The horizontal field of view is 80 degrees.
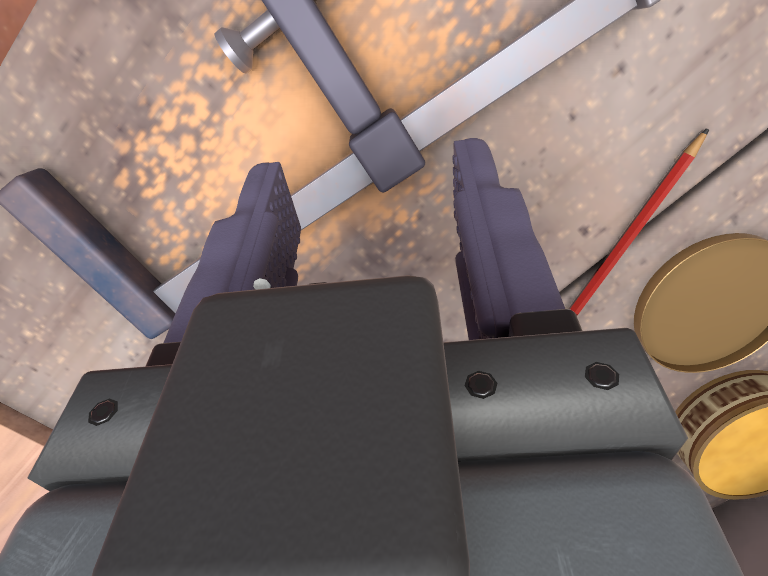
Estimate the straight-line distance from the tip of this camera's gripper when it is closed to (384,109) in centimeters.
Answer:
11.9

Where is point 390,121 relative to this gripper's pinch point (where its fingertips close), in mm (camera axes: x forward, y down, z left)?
(81, -52, -8)

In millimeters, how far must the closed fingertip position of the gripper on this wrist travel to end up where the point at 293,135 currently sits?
126

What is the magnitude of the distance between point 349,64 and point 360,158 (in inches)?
1.78

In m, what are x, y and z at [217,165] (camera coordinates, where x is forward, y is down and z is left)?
(0.264, -0.071, 0.096)

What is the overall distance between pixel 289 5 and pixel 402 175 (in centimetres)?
9.5

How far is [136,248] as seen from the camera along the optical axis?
28.6 cm

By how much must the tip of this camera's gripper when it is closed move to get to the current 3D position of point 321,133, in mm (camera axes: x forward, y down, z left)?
(104, -53, 31)

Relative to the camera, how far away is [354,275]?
301 millimetres

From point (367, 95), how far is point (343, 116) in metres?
0.016

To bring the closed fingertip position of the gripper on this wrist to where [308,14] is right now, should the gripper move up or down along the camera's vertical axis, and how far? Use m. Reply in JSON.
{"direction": "up", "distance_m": 0.094}

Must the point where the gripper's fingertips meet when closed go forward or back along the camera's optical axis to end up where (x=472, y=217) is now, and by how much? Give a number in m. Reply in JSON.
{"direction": "back", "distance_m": 0.040}

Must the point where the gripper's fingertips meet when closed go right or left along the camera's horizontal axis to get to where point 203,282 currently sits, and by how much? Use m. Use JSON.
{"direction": "left", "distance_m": 0.039}

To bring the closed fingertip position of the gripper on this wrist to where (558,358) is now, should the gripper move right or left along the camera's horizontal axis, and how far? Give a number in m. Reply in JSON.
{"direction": "right", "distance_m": 0.031}

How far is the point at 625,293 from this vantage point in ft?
1.038

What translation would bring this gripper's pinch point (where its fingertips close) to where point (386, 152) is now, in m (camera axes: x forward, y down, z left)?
(0.088, -0.038, -0.006)

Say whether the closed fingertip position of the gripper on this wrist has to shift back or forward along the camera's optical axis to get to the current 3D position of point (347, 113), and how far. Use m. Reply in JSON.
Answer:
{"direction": "forward", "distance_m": 0.079}

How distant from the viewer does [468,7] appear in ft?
0.765

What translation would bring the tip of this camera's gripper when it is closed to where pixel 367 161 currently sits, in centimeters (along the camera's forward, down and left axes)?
(9.0, -3.4, 0.5)

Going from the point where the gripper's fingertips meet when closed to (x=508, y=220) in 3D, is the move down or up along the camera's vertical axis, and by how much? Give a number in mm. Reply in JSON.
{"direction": "down", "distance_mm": 18}
